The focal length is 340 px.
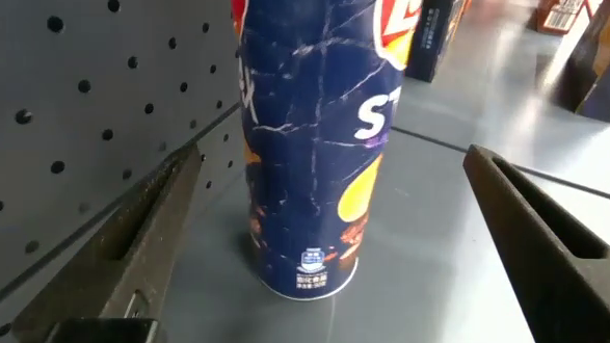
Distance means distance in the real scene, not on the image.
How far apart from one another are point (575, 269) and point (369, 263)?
143 mm

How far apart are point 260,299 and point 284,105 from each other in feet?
0.406

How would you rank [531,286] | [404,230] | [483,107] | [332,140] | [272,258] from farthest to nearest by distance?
[483,107] → [404,230] → [272,258] → [332,140] → [531,286]

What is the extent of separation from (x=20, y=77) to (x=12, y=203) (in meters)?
0.046

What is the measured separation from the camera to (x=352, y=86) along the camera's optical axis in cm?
10.4

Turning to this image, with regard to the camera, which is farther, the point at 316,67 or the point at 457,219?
the point at 457,219

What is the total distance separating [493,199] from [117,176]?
0.520 feet

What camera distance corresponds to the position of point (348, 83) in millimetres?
103

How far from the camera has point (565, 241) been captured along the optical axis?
8.4 cm

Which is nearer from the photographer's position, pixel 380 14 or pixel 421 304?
pixel 380 14

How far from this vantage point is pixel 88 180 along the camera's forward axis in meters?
0.151

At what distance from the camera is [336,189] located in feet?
0.431

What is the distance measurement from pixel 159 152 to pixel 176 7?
0.235 ft

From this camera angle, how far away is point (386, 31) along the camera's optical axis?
9.6cm

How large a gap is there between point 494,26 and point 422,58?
21.2cm

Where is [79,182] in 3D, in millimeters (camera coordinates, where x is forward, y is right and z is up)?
(147, -97, -5)

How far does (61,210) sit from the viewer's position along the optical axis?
0.144 metres

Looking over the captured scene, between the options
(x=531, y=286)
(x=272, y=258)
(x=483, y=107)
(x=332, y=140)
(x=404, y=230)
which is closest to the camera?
(x=531, y=286)

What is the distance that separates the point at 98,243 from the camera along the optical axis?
0.260 feet

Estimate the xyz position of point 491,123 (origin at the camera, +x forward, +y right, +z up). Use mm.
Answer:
(321, 172, 45)

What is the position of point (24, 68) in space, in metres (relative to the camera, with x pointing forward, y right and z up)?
(0.114, -0.093, 0.034)

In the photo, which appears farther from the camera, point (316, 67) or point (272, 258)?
point (272, 258)

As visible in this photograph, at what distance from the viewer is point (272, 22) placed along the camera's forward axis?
95 millimetres
